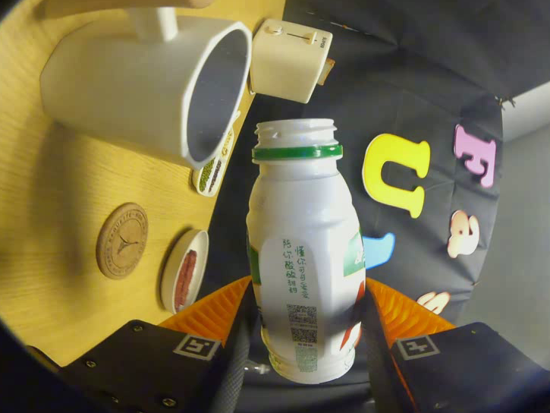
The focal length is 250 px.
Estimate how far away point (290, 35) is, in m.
0.469
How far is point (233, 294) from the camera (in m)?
0.110
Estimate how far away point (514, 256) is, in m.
1.248
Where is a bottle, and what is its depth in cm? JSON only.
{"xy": [307, 262], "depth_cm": 8.7}
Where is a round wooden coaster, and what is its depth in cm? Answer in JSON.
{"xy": [121, 239], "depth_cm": 19.6}
